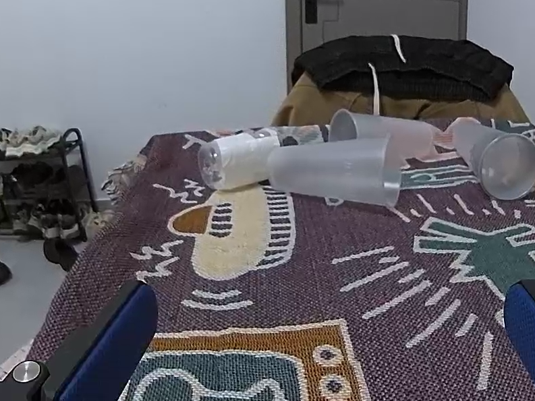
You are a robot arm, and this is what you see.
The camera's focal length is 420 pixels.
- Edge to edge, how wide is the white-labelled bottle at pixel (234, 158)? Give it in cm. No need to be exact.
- 7 centimetres
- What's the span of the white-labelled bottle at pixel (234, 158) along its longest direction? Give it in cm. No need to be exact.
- 10 centimetres
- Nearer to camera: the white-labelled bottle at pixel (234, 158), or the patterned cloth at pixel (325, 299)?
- the patterned cloth
